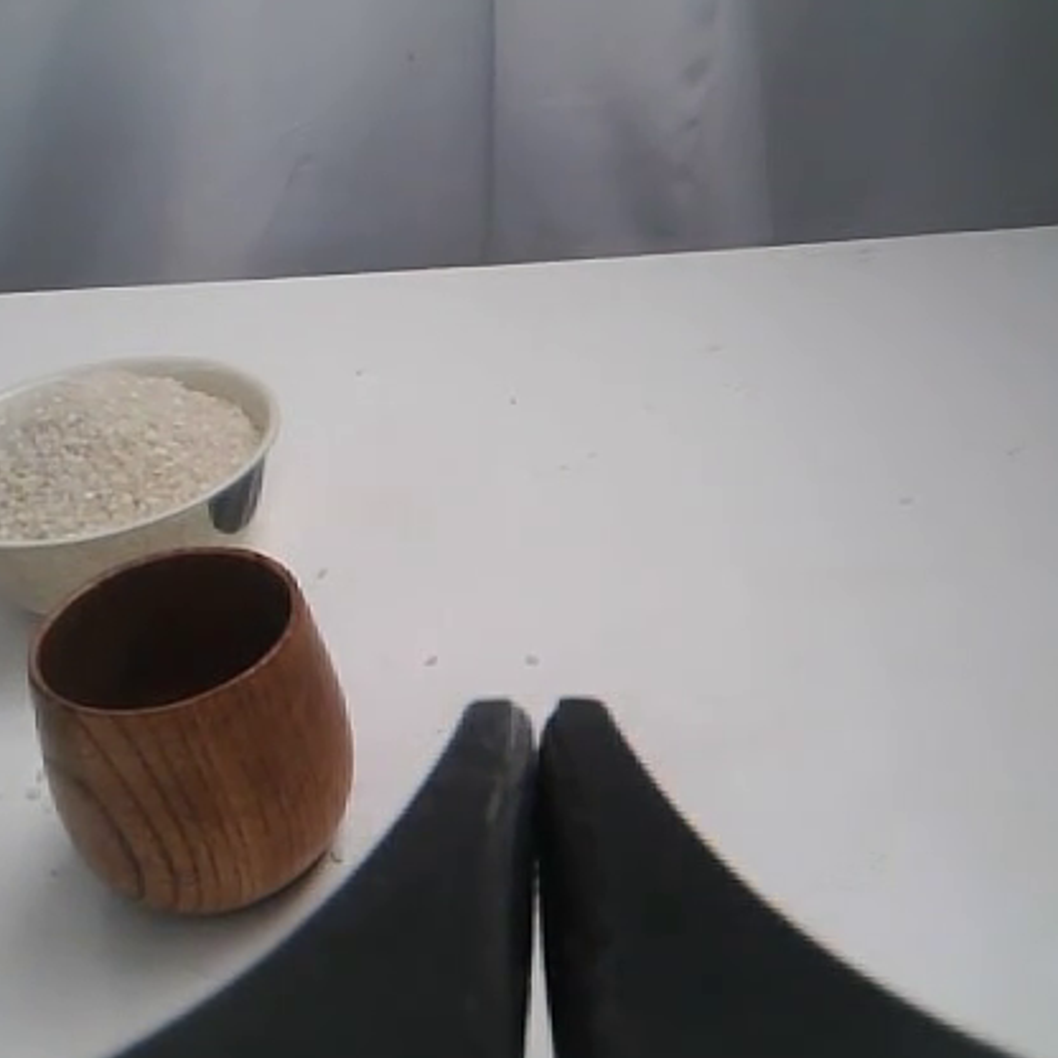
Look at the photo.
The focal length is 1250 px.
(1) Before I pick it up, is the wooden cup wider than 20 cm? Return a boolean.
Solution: False
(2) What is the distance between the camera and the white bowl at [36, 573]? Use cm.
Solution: 39.8
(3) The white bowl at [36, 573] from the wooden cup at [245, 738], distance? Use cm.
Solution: 14.0
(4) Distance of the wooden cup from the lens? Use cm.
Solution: 29.4
